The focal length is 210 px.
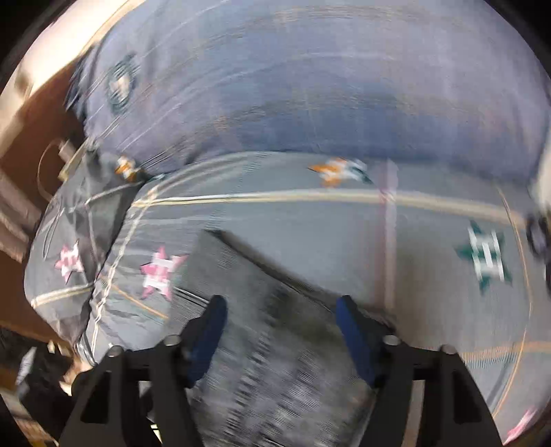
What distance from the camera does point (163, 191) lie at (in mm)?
413

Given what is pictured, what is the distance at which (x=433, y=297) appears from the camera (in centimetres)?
18.4

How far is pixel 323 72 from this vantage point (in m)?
0.230

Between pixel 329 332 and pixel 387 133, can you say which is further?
pixel 387 133

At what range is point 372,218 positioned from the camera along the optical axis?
0.255 m

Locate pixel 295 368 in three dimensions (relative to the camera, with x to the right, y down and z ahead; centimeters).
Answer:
(1.7, 12.4, 17.9)

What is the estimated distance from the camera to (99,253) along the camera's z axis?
0.365 m

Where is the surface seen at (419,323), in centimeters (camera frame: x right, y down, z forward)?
(15.0, 8.8, 17.8)

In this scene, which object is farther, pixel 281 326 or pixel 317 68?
pixel 317 68

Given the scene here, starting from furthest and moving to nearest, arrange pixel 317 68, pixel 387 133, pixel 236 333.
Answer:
pixel 387 133 → pixel 317 68 → pixel 236 333

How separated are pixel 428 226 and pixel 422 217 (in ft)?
0.051

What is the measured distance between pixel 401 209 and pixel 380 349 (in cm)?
23.3

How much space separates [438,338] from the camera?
16.1cm

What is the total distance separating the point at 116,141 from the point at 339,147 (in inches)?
21.70

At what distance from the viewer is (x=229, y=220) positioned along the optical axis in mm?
315

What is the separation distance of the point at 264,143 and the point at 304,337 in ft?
1.043

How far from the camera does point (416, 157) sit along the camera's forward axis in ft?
0.927

